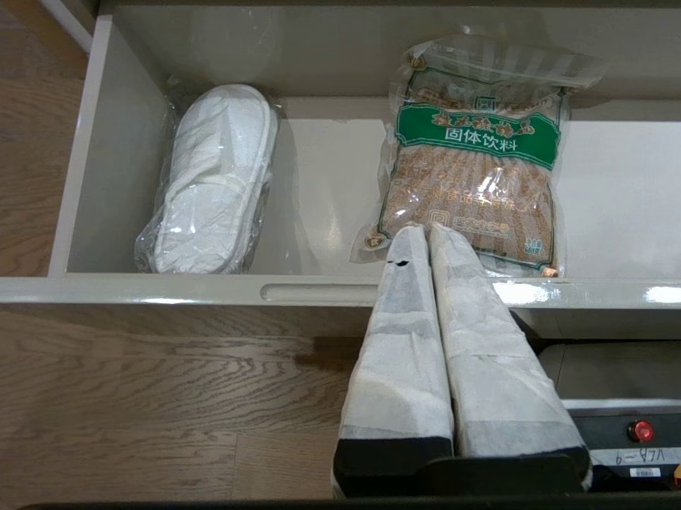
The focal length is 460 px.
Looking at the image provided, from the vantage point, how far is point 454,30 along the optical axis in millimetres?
463

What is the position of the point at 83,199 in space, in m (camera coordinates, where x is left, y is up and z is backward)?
(0.228, 0.050, -0.438)

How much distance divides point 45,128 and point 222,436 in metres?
0.791

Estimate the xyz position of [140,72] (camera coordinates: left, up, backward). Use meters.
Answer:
(0.211, 0.194, -0.517)

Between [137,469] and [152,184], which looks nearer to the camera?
[152,184]

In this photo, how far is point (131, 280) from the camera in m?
0.339

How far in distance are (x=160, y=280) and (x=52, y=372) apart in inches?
30.47

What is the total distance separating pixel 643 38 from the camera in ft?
1.478

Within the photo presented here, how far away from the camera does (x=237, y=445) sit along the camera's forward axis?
0.868 metres

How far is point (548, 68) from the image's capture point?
1.636ft

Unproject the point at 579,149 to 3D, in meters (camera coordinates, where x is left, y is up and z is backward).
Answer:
(-0.298, 0.132, -0.553)

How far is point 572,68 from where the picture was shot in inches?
19.69

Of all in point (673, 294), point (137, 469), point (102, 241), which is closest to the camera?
point (673, 294)

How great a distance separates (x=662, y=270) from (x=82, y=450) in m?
0.995

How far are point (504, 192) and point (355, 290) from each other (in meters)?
0.259

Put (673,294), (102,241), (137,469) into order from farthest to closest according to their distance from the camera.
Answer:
(137,469), (102,241), (673,294)

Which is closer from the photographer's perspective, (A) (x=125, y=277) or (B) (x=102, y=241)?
(A) (x=125, y=277)

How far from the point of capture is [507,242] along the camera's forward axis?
0.490m

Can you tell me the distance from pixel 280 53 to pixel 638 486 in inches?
27.36

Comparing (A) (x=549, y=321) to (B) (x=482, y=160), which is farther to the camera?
(B) (x=482, y=160)

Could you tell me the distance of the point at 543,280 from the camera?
0.307m

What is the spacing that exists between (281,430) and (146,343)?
30.6 cm

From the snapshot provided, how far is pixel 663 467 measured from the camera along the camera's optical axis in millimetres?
574
